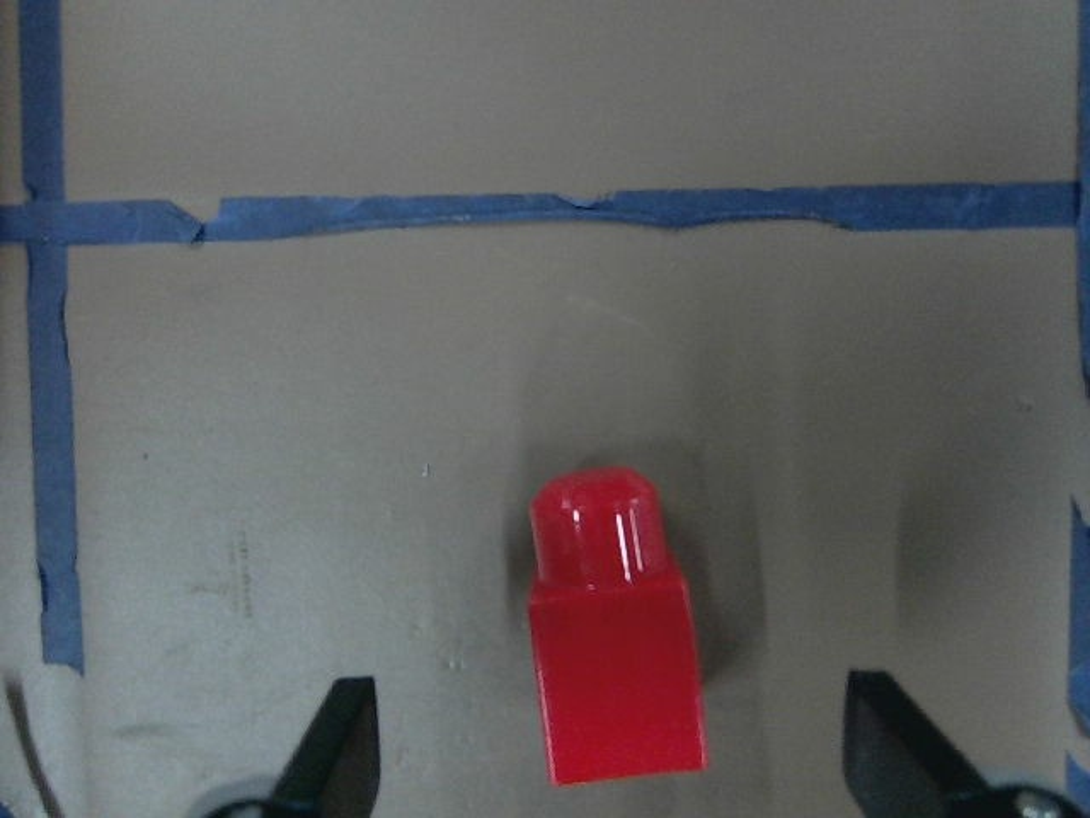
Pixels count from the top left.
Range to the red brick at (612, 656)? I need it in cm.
About 15.2 centimetres.

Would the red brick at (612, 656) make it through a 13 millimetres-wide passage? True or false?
False.

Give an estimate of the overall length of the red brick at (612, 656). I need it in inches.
About 2.4 inches.

